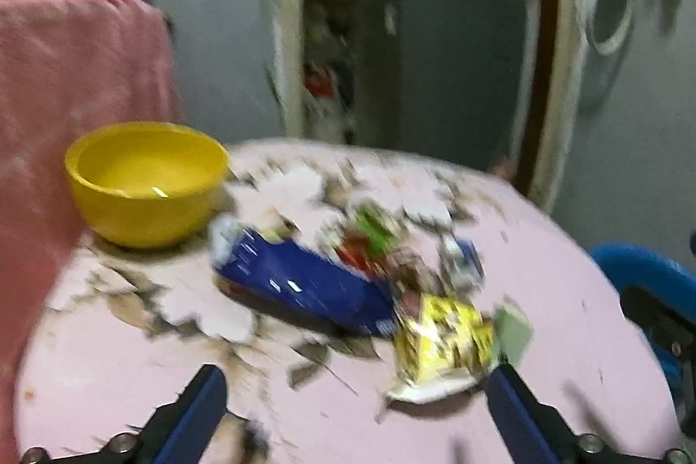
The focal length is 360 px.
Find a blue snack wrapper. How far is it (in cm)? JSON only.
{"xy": [288, 275], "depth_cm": 20.1}
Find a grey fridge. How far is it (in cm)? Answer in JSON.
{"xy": [437, 52], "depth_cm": 95.8}
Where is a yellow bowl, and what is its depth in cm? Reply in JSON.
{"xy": [147, 183], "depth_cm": 29.0}
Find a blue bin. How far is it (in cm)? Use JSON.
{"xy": [627, 264], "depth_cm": 43.5}
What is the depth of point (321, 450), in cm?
14.4
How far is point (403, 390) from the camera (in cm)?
15.4
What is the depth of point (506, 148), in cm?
119.1
